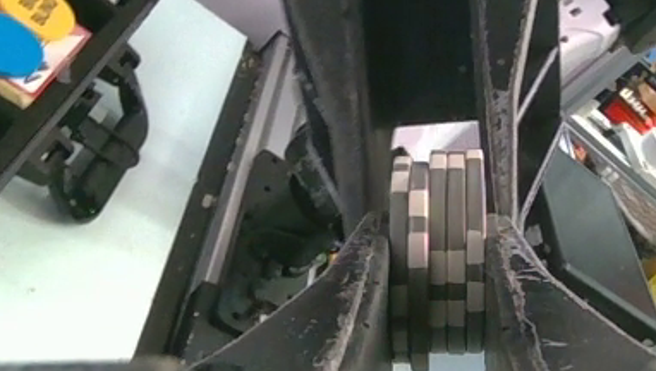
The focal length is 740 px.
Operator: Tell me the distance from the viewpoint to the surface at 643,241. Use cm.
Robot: Somewhere near 133.0 cm.
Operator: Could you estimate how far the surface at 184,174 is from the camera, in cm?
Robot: Roughly 62.2 cm from the viewpoint.
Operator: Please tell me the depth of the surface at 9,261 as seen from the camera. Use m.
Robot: 0.481 m or so.
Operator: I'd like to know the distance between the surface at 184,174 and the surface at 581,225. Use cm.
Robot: I get 53.3 cm.
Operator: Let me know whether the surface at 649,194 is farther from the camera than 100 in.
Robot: nope
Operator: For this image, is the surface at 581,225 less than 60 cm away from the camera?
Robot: nope
